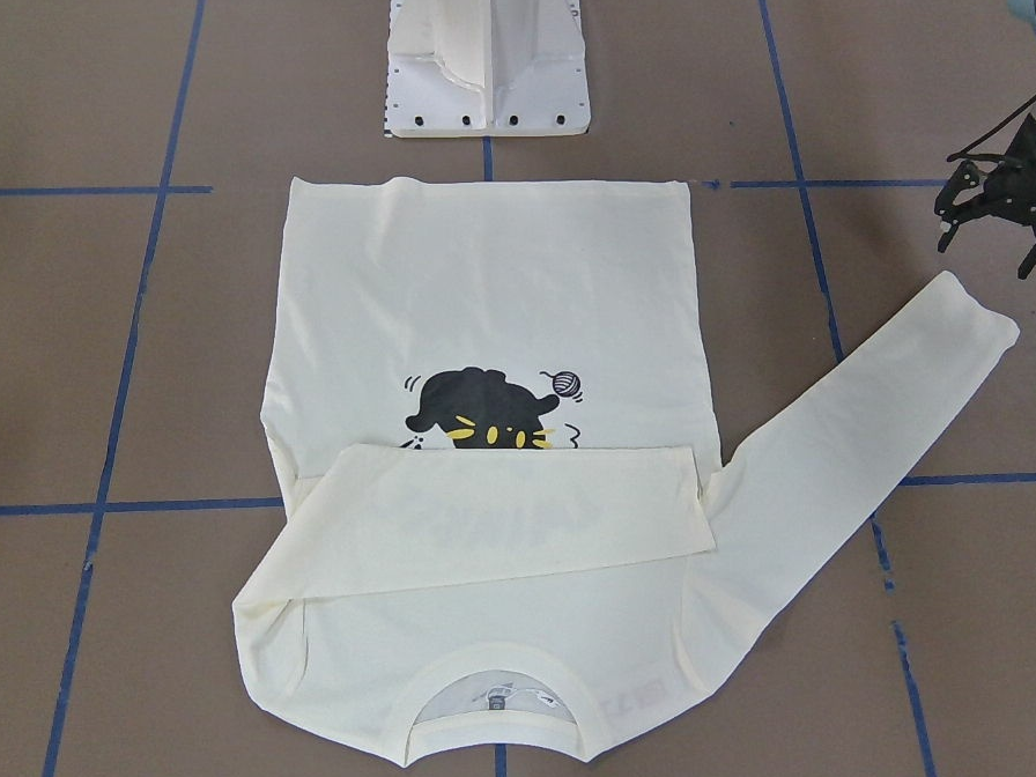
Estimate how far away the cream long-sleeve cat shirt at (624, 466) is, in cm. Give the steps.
Actual size: about 64.7 cm
Edges: (619, 750), (629, 183)
Apparent size = sqrt((629 - 619)^2 + (750 - 183)^2) = 567 px
Focal length: about 800 px
Depth = focal length * actual size / apparent size = 800 * 64.7 / 567 = 91.3 cm
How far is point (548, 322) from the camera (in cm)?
91.7
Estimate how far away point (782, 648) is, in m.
0.782
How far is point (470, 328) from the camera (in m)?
0.913
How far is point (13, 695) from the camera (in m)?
0.731
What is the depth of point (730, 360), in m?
0.915
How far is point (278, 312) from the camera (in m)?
0.908
